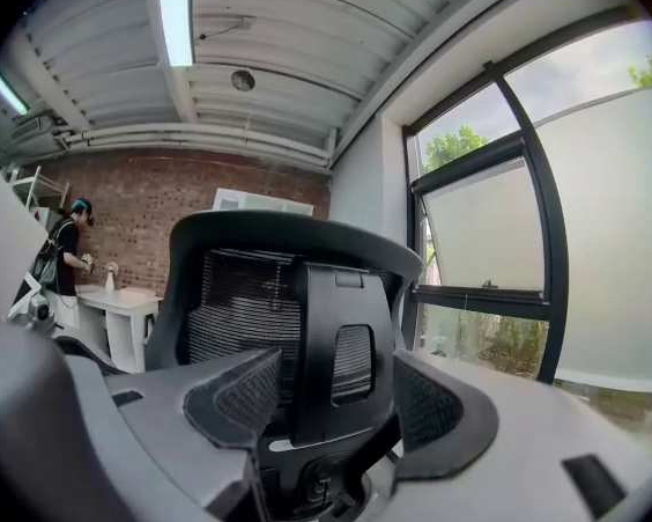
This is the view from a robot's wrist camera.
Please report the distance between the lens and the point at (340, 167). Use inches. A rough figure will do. Looks like 84 inches.
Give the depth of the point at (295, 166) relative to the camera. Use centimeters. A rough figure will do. 221 centimeters, roughly.
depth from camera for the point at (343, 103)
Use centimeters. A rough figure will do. Estimated at 153 centimeters.
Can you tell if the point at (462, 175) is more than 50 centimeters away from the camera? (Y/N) Y
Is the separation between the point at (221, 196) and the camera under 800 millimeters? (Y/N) N
